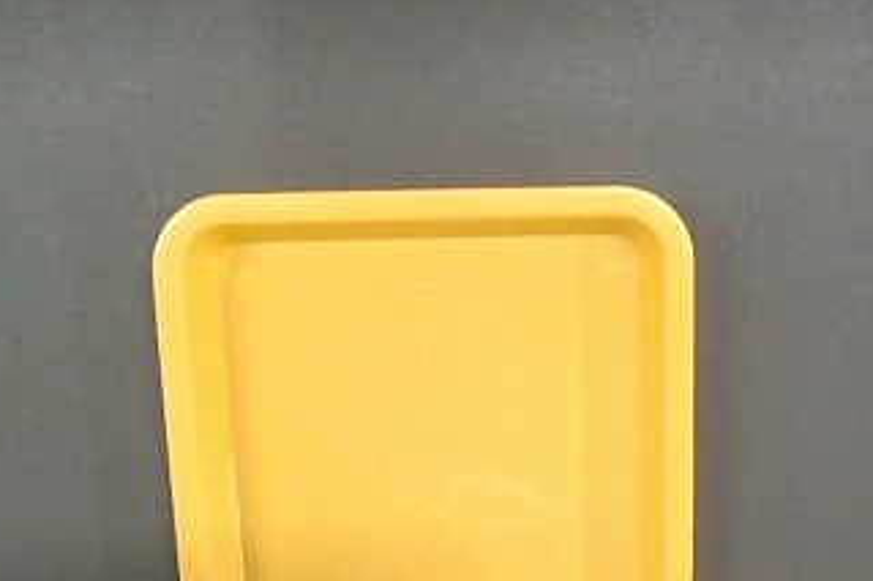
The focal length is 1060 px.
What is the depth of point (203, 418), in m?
0.54
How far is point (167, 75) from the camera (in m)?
0.53
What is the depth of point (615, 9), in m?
0.52
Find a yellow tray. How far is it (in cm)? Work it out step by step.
Position in the image: (429, 500)
Edge pixels: (173, 509), (694, 501)
Apparent size = √((694 − 173)² + (509 − 501)²) = 521 px
True size ≈ 26.7 cm
Depth = focal length × true size ÷ apparent size = 1060 × 26.7 ÷ 521 = 54.3 cm
